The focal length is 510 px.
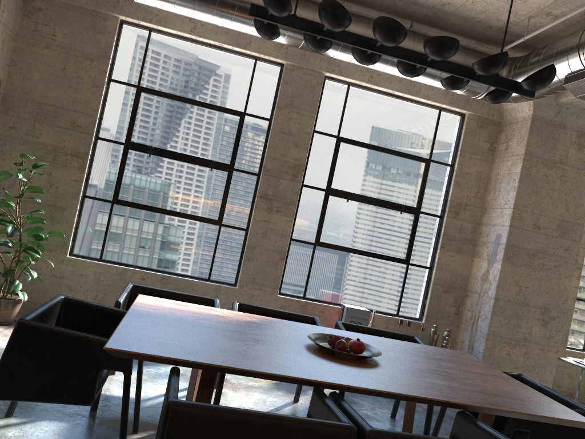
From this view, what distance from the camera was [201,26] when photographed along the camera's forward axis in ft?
17.5

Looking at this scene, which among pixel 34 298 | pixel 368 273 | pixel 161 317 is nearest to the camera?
pixel 161 317

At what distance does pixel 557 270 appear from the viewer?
5.62 meters

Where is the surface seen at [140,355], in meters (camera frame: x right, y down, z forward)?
(-0.63, 0.56, 2.11)

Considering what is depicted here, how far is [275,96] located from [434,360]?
347 centimetres

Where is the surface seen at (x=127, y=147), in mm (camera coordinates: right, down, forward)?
(-1743, -758, 5357)

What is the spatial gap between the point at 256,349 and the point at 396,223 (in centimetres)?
371

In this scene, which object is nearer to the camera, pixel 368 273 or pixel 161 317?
pixel 161 317

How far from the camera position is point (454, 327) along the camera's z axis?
6034mm

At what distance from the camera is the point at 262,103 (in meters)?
5.62

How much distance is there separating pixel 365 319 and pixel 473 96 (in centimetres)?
266

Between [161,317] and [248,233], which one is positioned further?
[248,233]

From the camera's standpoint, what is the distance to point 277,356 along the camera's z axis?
251cm

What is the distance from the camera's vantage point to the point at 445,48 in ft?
9.00

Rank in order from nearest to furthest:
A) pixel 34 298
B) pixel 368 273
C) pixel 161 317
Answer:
pixel 161 317 → pixel 34 298 → pixel 368 273

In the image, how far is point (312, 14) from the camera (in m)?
4.87

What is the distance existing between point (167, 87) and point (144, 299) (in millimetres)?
2966

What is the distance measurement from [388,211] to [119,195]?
3.00 m

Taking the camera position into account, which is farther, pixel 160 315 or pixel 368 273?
pixel 368 273

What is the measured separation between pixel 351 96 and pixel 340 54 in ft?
2.56

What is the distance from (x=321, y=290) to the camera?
19.0 ft

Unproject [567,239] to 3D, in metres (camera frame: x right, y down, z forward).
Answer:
(3.05, 0.22, 5.64)

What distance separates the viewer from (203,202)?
5525mm
